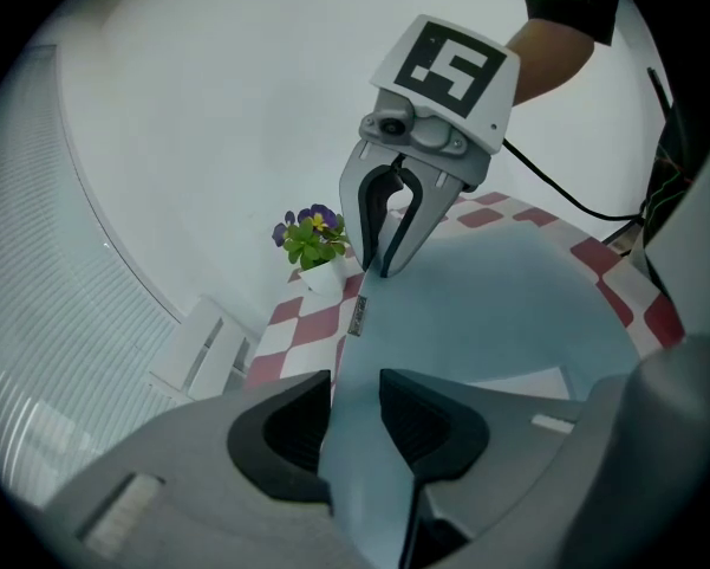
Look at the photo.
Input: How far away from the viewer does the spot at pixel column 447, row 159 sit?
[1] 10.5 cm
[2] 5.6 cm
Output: [1]
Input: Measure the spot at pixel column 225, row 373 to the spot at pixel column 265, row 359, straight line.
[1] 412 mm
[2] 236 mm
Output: [1]
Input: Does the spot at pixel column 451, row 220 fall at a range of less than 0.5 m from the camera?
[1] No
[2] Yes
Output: [2]
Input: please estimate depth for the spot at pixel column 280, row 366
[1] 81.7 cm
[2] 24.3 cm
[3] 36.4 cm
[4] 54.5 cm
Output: [2]
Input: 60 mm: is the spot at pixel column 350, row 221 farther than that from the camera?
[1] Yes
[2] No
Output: [1]
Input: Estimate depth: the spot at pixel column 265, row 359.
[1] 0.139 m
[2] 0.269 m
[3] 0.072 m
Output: [2]
